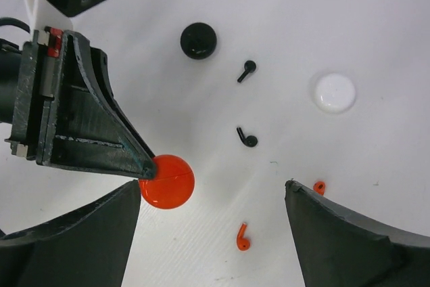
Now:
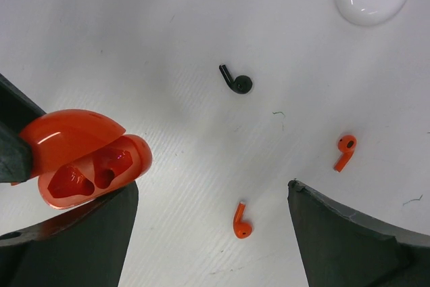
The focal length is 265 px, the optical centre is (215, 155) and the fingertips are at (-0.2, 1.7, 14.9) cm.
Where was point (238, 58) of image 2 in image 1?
[249, 124]
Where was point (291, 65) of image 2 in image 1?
[284, 132]
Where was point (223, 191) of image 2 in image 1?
[230, 214]
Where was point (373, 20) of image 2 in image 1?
[336, 110]
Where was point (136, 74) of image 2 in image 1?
[179, 128]
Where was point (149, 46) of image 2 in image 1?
[190, 111]
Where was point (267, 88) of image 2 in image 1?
[267, 145]
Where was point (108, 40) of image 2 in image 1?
[163, 105]
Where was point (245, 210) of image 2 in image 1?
[246, 229]
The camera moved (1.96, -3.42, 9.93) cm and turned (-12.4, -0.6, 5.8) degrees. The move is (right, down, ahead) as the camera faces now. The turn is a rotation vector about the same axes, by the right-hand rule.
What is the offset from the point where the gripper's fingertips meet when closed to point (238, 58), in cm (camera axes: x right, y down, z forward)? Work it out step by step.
Same point in image 1: (249, 124)
Lens distortion: small
With the camera's turn undone = (249, 124) rotated by (12.4, 0.6, -5.8) degrees = (247, 60)
Disparity in x = 247 - 238 = 9 px, too small to triangulate
Depth by eye ≈ 22.4 cm
Right of the camera = (x - centre x) × depth / focal length = (238 - 215) × 22.4 / 265 = 1.9 cm
Down from the camera = (y - centre y) × depth / focal length = (58 - 155) × 22.4 / 265 = -8.2 cm
From the fingertips = (right, down, depth) - fingertips = (1.9, -8.2, 22.4) - (-0.2, 1.7, 14.9) = (2.1, -9.9, 7.5) cm
Between the fingers? no
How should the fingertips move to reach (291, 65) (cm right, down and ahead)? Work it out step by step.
Same point in image 1: (284, 132)
Lens distortion: small
With the camera's turn undone = (284, 132) rotated by (12.4, 0.6, -5.8) degrees = (284, 65)
Disparity in x = 284 - 291 = -7 px, too small to triangulate
Depth by eye ≈ 22.0 cm
Right of the camera = (x - centre x) × depth / focal length = (291 - 215) × 22.0 / 265 = 6.3 cm
Down from the camera = (y - centre y) × depth / focal length = (65 - 155) × 22.0 / 265 = -7.5 cm
From the fingertips = (right, down, depth) - fingertips = (6.3, -7.5, 22.0) - (-0.2, 1.7, 14.9) = (6.5, -9.2, 7.1) cm
Between the fingers? no
